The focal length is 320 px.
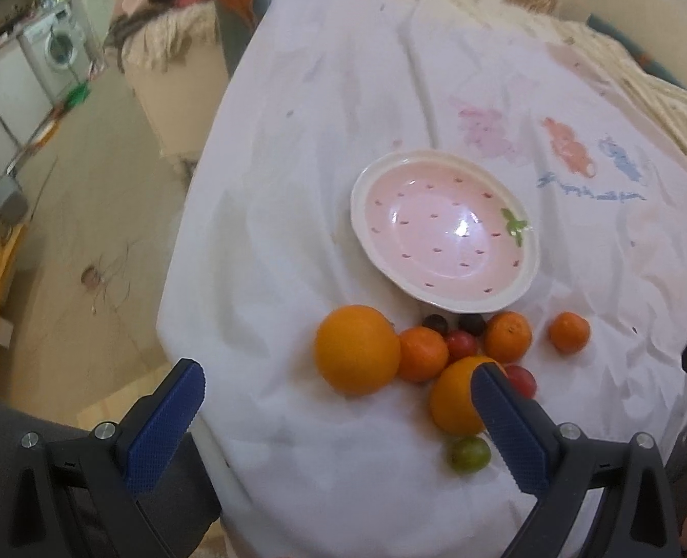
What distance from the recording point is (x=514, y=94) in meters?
0.448

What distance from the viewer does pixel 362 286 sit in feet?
0.852

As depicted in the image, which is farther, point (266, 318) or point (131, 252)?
point (131, 252)

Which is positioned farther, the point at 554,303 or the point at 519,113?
the point at 519,113

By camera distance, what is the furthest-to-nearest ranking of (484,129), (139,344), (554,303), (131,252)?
1. (131,252)
2. (139,344)
3. (484,129)
4. (554,303)

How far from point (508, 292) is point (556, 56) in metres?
0.850

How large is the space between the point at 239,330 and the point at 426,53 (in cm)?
56.7

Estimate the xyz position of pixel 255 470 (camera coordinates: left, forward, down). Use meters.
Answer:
(0.060, 0.182, 0.132)

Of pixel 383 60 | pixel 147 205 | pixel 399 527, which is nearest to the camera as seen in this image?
pixel 399 527

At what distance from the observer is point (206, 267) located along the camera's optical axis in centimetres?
27.9

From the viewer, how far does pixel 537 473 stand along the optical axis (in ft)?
0.185

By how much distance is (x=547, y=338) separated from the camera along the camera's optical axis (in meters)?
0.253

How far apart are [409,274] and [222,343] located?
0.558ft

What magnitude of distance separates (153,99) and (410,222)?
822 millimetres

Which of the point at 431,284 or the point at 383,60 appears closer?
the point at 431,284

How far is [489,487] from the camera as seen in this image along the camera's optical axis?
0.185 metres

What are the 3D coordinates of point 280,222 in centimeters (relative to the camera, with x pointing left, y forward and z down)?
(5.5, 27.0, -4.9)

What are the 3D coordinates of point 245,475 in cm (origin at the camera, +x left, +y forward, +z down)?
(6.7, 18.1, 13.6)

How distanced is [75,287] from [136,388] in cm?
57.0

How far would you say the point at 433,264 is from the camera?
29.2cm

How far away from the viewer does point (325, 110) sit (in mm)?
354

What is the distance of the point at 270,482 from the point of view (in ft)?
0.590

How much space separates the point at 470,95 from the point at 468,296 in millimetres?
380
